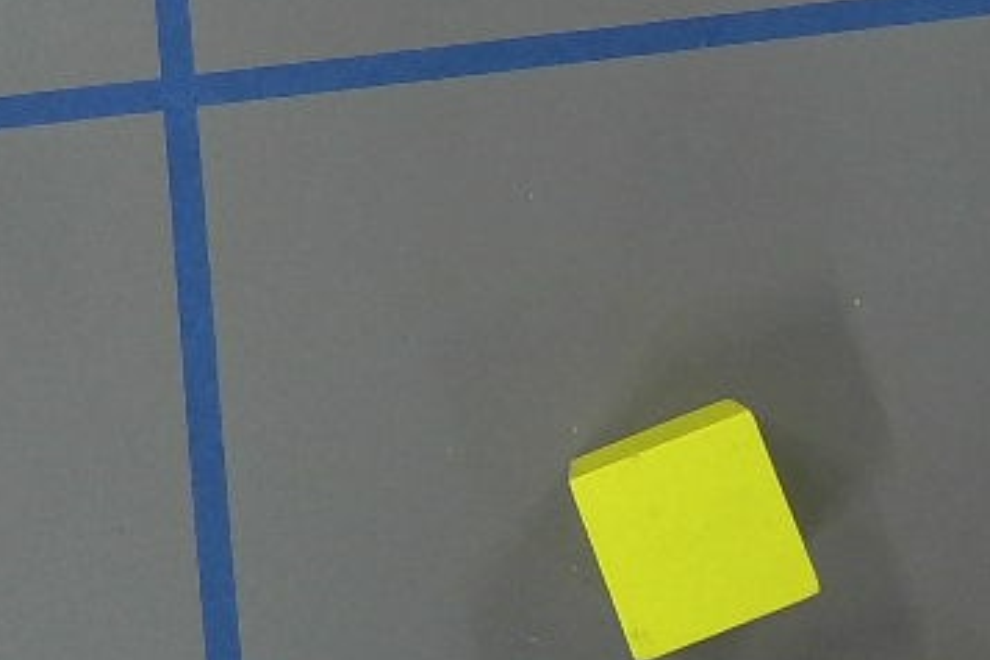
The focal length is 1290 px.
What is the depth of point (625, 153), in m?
0.388
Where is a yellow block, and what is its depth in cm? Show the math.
Pixel: (683, 503)
Edges: (600, 563), (780, 493)
Apparent span = sqrt((780 - 600)^2 + (563 - 493)^2) = 193 px
Actual span ≈ 4.9 cm
Distance = focal length * actual span / apparent span = 1290 * 4.9 / 193 = 32.8 cm
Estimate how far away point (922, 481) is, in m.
0.378
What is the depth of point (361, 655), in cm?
37.0
